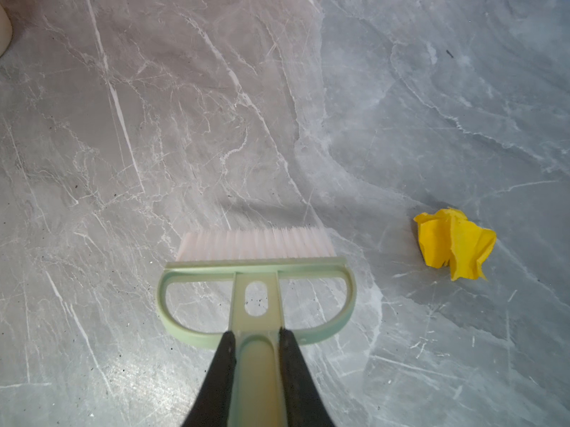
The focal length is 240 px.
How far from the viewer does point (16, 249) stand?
8.15 inches

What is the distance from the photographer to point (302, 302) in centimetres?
20.8

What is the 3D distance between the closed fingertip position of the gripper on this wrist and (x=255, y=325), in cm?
0.8

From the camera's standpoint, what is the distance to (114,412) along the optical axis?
0.187 metres

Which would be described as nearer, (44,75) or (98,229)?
(98,229)

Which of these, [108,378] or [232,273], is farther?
[108,378]

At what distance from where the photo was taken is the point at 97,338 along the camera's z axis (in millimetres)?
196

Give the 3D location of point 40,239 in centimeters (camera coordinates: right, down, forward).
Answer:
(-24.1, 2.4, 21.0)

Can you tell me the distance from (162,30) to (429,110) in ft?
0.980

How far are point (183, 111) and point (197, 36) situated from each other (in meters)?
0.090

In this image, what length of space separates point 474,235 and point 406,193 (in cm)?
5.7

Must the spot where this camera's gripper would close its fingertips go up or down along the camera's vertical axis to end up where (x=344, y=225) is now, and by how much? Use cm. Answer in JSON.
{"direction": "up", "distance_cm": 3.8}

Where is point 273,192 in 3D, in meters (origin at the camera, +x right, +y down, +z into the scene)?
(-0.012, -0.019, 0.226)

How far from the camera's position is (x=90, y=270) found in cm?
20.6

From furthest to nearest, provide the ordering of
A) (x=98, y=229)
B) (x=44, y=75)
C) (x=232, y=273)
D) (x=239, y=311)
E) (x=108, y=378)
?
(x=44, y=75), (x=98, y=229), (x=108, y=378), (x=232, y=273), (x=239, y=311)

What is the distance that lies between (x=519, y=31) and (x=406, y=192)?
20.1cm

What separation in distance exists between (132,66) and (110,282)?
221 millimetres

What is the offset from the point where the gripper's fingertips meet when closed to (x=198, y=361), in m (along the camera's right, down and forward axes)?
(-0.060, 0.068, 0.101)

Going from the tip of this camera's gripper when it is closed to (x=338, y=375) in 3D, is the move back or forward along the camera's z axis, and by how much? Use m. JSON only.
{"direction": "forward", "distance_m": 0.104}

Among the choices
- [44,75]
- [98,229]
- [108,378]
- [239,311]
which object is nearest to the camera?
[239,311]

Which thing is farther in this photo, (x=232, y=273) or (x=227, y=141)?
(x=227, y=141)

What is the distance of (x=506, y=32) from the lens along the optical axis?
0.871 ft

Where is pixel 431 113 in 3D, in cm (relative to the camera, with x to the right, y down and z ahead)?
(13.8, -9.1, 24.6)

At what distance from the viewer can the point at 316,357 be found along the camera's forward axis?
0.659 ft

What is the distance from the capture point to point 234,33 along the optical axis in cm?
25.9

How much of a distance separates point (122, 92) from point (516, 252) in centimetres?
39.9

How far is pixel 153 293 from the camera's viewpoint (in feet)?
0.671
